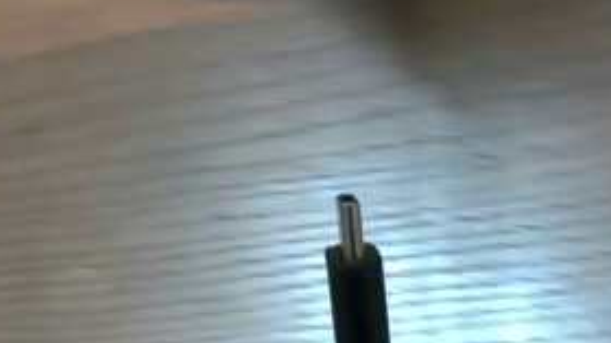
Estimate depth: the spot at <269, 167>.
~15.3 cm
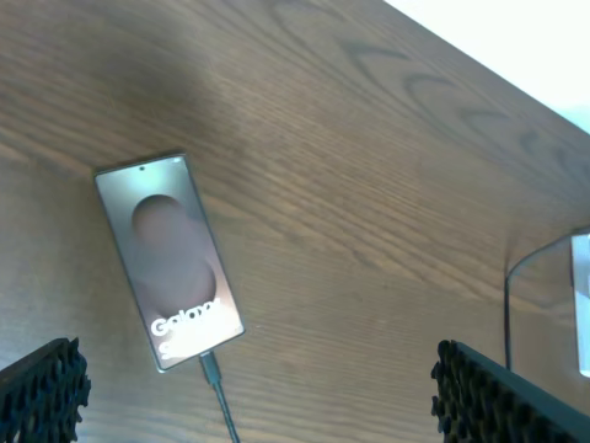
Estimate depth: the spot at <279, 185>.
~39.2 cm
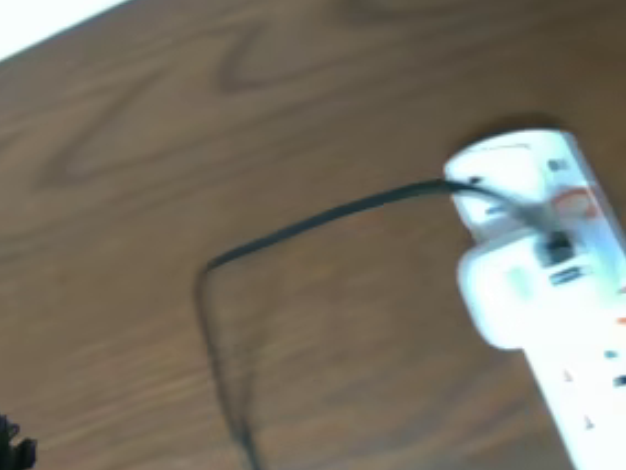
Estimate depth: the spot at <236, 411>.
~41.2 cm
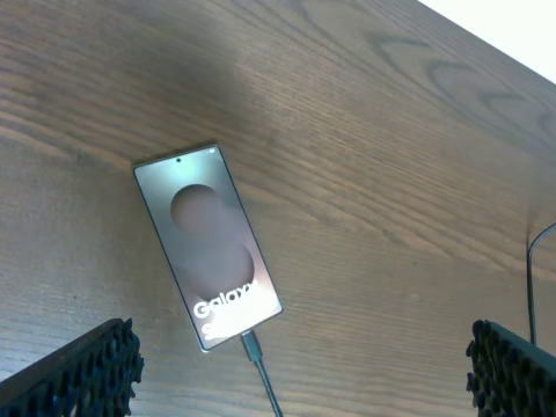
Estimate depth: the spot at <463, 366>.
~41.5 cm
